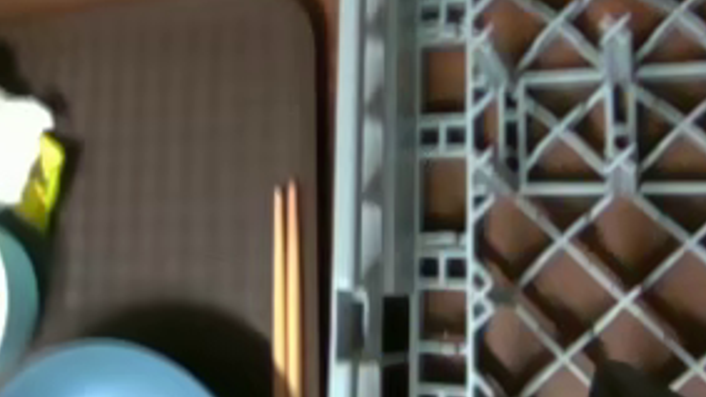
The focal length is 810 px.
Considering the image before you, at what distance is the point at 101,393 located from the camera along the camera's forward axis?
1.531 ft

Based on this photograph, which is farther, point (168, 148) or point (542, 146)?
point (168, 148)

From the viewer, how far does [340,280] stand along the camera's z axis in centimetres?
34.5

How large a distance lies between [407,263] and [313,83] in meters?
0.122

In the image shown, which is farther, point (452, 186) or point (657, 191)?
point (452, 186)

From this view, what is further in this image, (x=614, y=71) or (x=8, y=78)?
(x=8, y=78)

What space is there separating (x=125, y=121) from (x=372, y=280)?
0.730ft

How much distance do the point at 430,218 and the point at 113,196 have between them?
0.201 metres

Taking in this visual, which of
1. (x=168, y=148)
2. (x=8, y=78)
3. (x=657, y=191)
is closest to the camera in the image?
(x=657, y=191)

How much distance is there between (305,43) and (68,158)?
0.581 feet

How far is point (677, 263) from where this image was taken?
39.4cm

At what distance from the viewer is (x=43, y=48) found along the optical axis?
1.738 ft

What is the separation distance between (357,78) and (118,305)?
0.749 ft

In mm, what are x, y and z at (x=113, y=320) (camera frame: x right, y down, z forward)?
(-147, 75, 487)

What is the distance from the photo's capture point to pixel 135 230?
489 mm

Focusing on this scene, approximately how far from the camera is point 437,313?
427 mm

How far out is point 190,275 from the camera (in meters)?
0.474

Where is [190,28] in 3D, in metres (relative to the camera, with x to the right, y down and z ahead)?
(-0.102, -0.106, 0.495)

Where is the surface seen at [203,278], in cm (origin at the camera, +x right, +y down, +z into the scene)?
(-8.8, 4.6, 47.1)

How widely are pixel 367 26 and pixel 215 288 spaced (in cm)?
18.1

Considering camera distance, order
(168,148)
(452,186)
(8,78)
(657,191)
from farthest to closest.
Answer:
(8,78)
(168,148)
(452,186)
(657,191)

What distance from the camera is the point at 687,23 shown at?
15.41 inches

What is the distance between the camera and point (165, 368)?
0.426 meters
